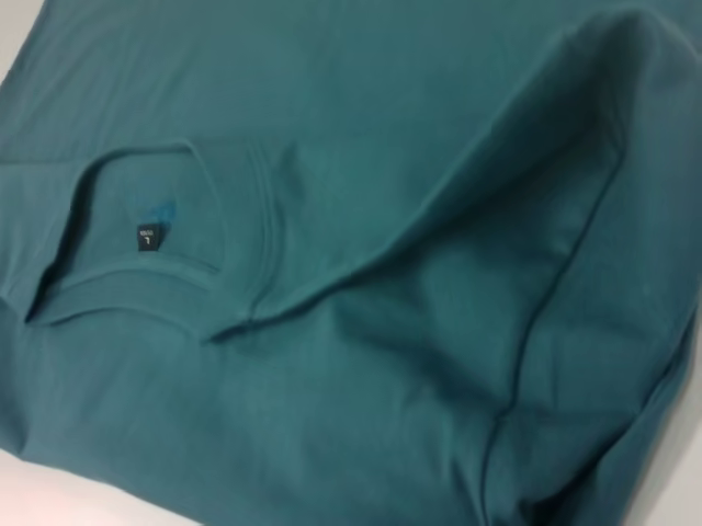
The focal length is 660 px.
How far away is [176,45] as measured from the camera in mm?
420

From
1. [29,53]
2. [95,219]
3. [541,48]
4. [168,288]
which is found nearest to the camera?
[541,48]

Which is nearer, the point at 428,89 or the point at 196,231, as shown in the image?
the point at 428,89

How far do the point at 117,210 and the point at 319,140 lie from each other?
14.6 centimetres

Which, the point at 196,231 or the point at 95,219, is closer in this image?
the point at 196,231

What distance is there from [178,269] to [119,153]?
4.54 inches

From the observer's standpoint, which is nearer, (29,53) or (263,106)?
(263,106)

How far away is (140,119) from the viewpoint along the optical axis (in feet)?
1.343

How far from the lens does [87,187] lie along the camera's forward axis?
0.414m

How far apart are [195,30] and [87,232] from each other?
140 mm

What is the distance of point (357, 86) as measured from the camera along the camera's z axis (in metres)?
0.305

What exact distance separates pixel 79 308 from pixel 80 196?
80mm

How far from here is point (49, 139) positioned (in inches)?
18.49

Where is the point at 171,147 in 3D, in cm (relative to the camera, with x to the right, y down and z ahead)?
(-10.5, -6.6, 37.6)

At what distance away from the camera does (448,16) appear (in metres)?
0.287

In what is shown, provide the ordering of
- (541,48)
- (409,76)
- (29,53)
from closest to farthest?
(541,48), (409,76), (29,53)

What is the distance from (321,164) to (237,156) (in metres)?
0.058

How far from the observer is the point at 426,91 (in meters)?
0.279

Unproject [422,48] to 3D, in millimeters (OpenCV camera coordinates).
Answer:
(28, -93, 288)

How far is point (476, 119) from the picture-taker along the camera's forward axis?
261mm

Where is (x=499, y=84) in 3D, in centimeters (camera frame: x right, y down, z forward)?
(5.5, -6.9, 25.7)

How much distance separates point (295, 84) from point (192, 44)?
0.367ft

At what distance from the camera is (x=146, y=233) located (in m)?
0.360
